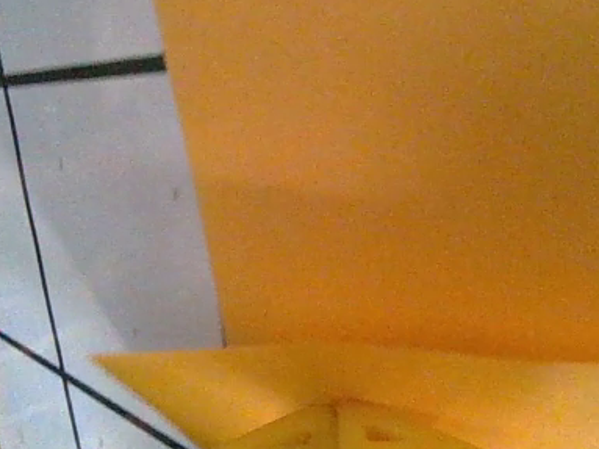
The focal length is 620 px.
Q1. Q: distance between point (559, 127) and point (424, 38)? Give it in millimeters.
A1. 23 millimeters

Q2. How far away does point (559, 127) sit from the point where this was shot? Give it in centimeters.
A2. 7.4 centimeters

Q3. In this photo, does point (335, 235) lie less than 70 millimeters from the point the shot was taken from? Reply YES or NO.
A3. NO

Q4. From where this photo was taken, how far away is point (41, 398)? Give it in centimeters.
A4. 24.3 centimeters

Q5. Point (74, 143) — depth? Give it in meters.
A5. 0.169 meters

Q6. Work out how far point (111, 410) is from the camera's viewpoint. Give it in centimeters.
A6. 19.6 centimeters

